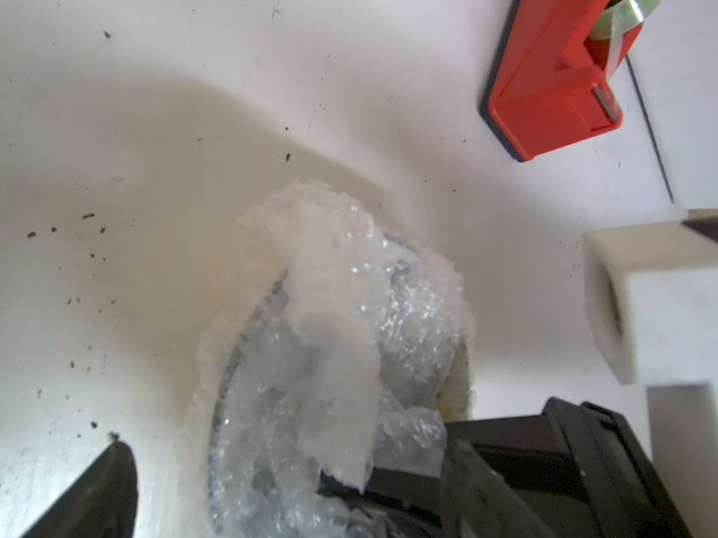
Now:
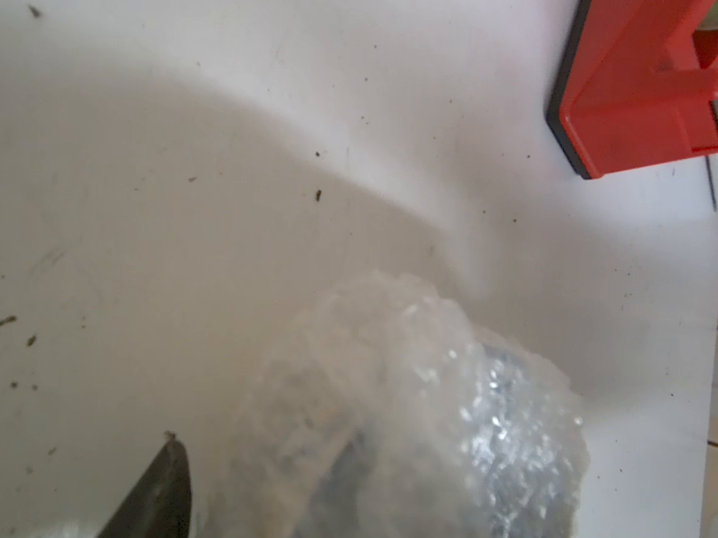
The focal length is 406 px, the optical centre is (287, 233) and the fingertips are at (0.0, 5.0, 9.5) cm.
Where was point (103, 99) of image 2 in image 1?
[144, 86]
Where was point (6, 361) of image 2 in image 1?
[88, 240]
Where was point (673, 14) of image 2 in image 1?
[568, 28]
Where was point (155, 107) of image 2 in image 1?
[176, 92]
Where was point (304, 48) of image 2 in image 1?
[274, 57]
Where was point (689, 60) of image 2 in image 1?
[584, 62]
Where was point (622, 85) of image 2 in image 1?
[532, 82]
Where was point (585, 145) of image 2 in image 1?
[512, 132]
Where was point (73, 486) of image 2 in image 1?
[126, 328]
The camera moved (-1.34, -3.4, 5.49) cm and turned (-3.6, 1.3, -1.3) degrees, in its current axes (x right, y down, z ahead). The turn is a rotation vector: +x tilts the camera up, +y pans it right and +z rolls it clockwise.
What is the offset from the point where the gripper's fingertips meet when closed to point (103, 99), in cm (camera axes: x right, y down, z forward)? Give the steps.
Same point in image 1: (144, 86)
Lens distortion: small, but non-square pixels can throw off triangulation
Depth by eye ≈ 9.4 cm
Right of the camera ≈ -4.3 cm
Down from the camera ≈ -2.9 cm
From the fingertips = (right, down, depth) − fingertips = (-4.3, -2.9, 9.4) − (0.0, 5.0, 9.5) = (-4.3, -7.9, -0.1) cm
If I closed now, would that point be between the fingertips? no
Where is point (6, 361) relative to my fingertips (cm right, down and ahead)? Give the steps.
Same point in image 1: (88, 240)
Lens distortion: small
With the camera's turn undone = (88, 240) rotated by (3.6, -1.3, 1.3) degrees = (76, 210)
Shift in y = 210 − 361 = -151 px
Pixels from centre = 210 − 233 = -23 px
Depth = (focal length × move down − pixels from centre × move ahead) ÷ shift = (406 × (-3.4) − (-23) × 5.49) ÷ (-151) = (-1380.4 − (-126.27)) ÷ (-151) = -1254.13 ÷ (-151) = 8.3 cm
Right of the camera = (x − centre x) × depth ÷ focal length = (6 − 287) × 8.3 ÷ 406 = -5.7 cm
Down from the camera = (y − centre y) × depth ÷ focal length = (361 − 233) × 8.3 ÷ 406 = 2.6 cm
From the fingertips = (right, down, depth) − fingertips = (-5.7, 2.6, 8.3) − (0.0, 5.0, 9.5) = (-5.7, -2.4, -1.2) cm
If I closed now, would that point be between the fingertips? no
